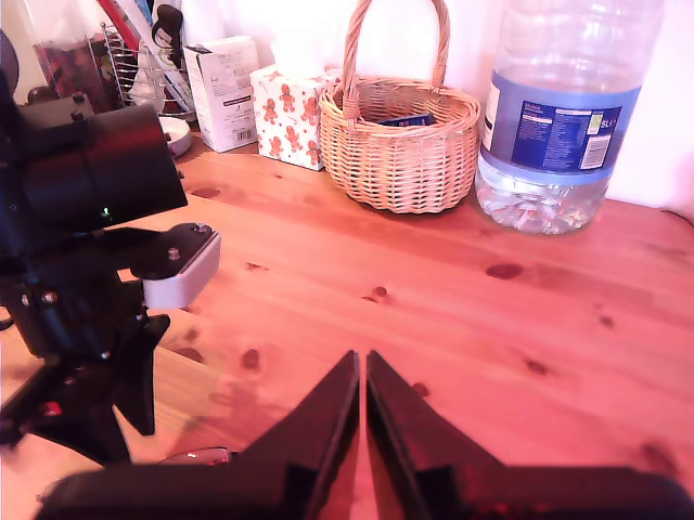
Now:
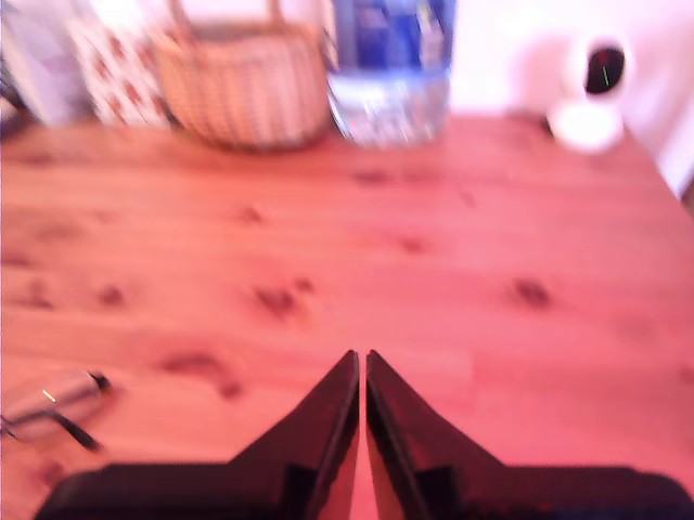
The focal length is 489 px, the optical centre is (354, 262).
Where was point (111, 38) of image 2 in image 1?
[284, 90]
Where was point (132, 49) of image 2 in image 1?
[301, 102]
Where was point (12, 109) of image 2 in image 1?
[189, 133]
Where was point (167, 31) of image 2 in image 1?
[335, 98]
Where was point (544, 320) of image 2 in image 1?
hidden
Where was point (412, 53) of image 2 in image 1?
[573, 154]
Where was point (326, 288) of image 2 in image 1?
[441, 400]
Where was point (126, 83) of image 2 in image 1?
[290, 130]
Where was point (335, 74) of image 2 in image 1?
[487, 157]
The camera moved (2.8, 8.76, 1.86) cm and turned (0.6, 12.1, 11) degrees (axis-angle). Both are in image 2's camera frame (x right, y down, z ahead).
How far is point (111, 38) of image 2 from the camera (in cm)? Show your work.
In image 1: (284, 90)
Lens distortion: small
Without the rotation = (284, 90) rotated by (-0.6, -12.1, -11) degrees = (141, 113)
Shift in y = 113 − 38 = 75 px
Pixels from centre = 113 − 262 = -149 px
Depth = (focal length × move down − pixels from centre × move ahead) ÷ shift = (489 × 8.76 − (-149) × 1.86) ÷ 75 = (4283.64 − (-277.14)) ÷ 75 = 4560.78 ÷ 75 = 60.8 cm
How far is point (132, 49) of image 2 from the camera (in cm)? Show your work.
In image 1: (301, 102)
Lens distortion: small
Without the rotation = (301, 102) rotated by (-0.6, -12.1, -11) degrees = (162, 123)
Shift in y = 123 − 49 = 74 px
Pixels from centre = 123 − 262 = -139 px
Depth = (focal length × move down − pixels from centre × move ahead) ÷ shift = (489 × 8.76 − (-139) × 1.86) ÷ 74 = (4283.64 − (-258.54)) ÷ 74 = 4542.18 ÷ 74 = 61.4 cm
